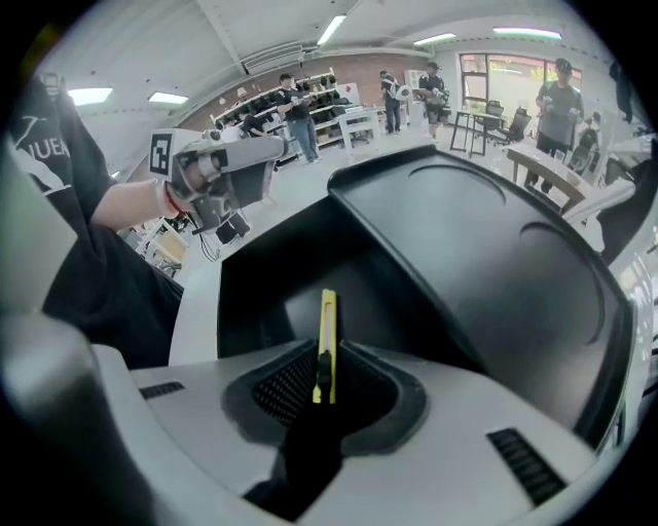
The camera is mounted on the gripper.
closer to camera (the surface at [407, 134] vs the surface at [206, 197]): the surface at [206, 197]
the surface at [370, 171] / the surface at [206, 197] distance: 0.216 m
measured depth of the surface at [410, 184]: 0.114 m
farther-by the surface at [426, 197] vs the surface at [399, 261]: 0.021 m
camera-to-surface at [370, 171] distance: 0.133 m
